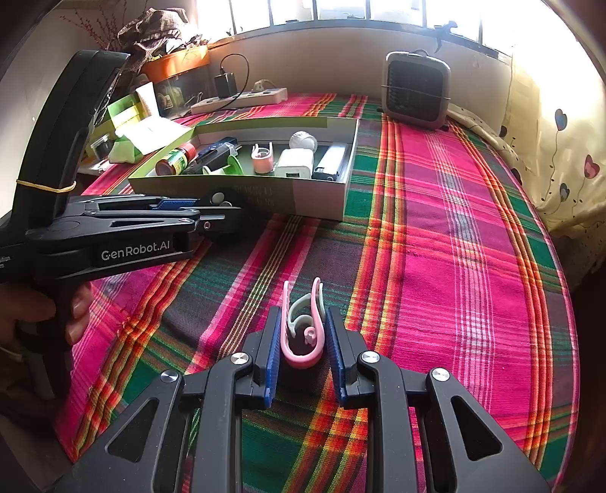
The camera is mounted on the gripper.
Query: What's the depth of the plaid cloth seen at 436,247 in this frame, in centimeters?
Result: 15.5 cm, roughly.
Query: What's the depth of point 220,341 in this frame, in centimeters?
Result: 12.4 cm, roughly.
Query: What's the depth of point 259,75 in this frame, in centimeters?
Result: 54.6 cm, roughly.
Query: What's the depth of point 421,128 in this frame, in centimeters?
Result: 32.0 cm, roughly.
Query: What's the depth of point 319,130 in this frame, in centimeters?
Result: 25.9 cm, roughly.
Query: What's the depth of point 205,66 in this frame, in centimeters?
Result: 54.0 cm, roughly.
